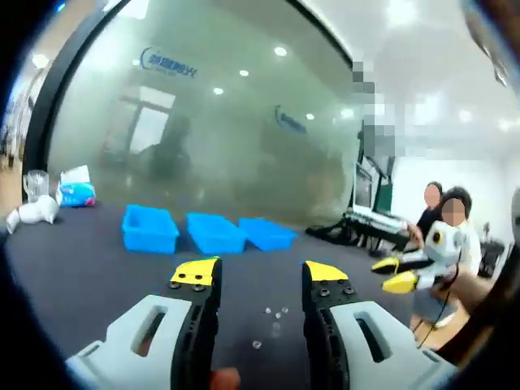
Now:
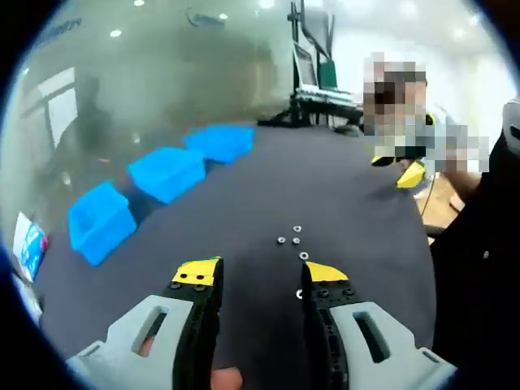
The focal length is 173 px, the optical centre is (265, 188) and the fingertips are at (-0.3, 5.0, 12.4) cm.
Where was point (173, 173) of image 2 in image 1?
[218, 236]
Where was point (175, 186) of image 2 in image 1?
[215, 246]
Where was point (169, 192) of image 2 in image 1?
[209, 247]
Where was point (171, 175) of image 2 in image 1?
[216, 236]
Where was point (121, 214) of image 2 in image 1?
[169, 238]
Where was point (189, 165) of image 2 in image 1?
[233, 237]
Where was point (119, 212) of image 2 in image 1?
[169, 235]
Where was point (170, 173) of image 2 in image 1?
[216, 235]
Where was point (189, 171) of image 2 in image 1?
[231, 242]
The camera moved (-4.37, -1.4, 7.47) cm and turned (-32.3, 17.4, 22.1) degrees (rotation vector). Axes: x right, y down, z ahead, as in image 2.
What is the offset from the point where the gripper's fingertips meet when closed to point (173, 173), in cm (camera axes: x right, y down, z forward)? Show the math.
Match in image 1: (218, 236)
Lens distortion: too large to triangulate
Depth ≈ 26.5 cm
Right of the camera ≈ -15.7 cm
Down from the camera ≈ -2.5 cm
From the fingertips = (right, down, depth) − fingertips = (-15.7, -2.5, 26.5) − (-0.3, 5.0, 12.4) = (-15.4, -7.5, 14.1) cm
Would the fingertips close on that exact spot? no
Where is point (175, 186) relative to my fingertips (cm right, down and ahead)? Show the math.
Match in image 1: (215, 246)
Lens distortion: too large to triangulate
Depth ≈ 27.8 cm
Right of the camera ≈ -15.9 cm
Down from the camera ≈ -0.3 cm
From the fingertips = (right, down, depth) − fingertips = (-15.9, -0.3, 27.8) − (-0.3, 5.0, 12.4) = (-15.6, -5.3, 15.4) cm
Would the fingertips close on that exact spot? no
